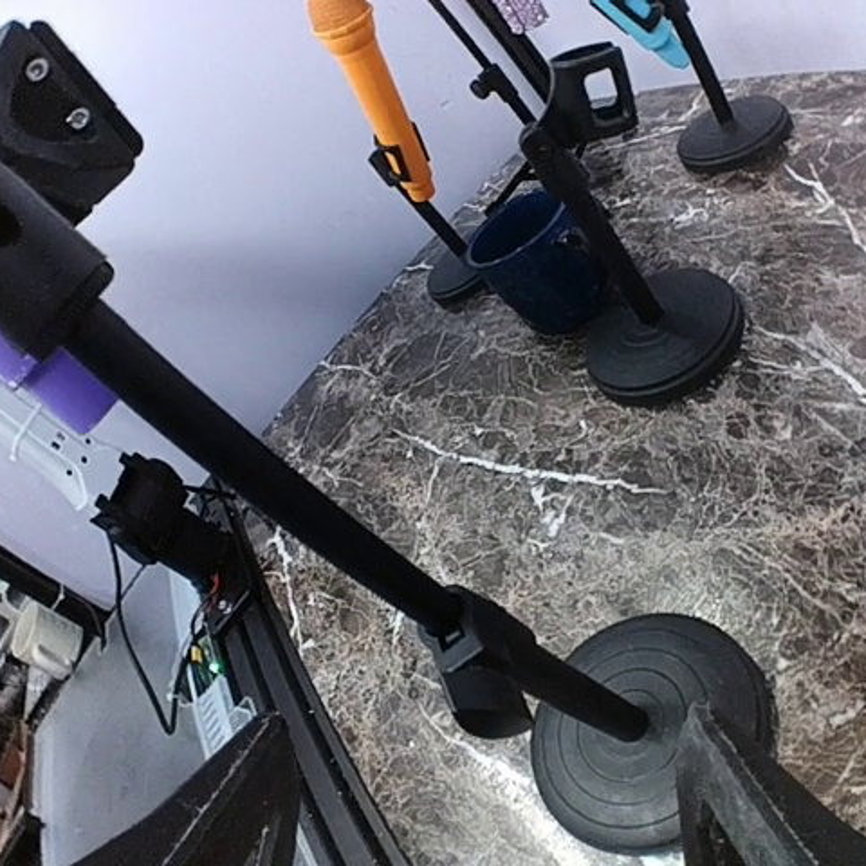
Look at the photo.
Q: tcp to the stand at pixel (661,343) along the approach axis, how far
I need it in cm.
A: about 29.2 cm
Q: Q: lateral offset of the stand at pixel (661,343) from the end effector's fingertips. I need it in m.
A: right: 0.105 m
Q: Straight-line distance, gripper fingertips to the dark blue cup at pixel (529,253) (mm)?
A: about 362 mm
